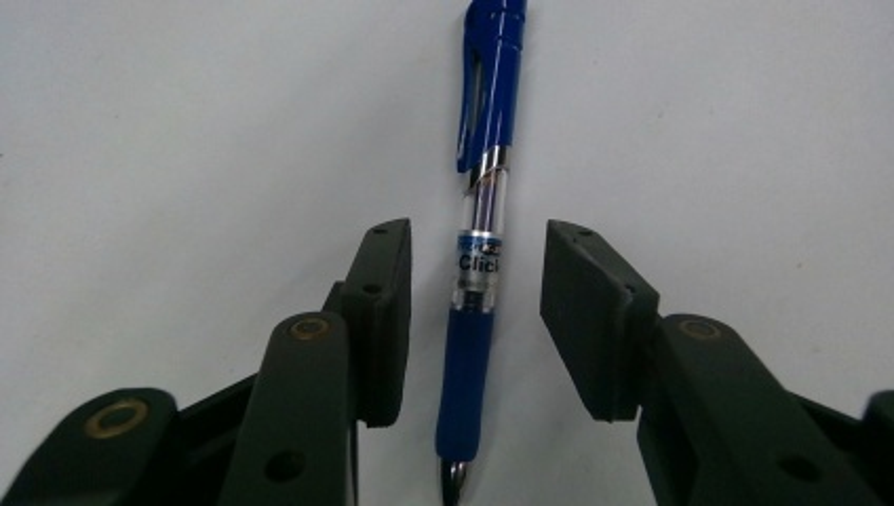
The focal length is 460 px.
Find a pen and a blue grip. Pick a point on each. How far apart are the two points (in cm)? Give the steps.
Pen: pixel (492, 39), depth ≈ 11.8 cm
Blue grip: pixel (471, 325), depth ≈ 11.7 cm
Offset in the image plane ≈ 7.4 cm
Depth offset = 11.8 - 11.7 = 0.1 cm
Total distance = √(offset in the image plane² + depth offset²) = √(7.4² + 0.1²) = 7.4 cm
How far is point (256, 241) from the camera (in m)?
0.132
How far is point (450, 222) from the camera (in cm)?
12.8
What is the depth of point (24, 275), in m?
0.136
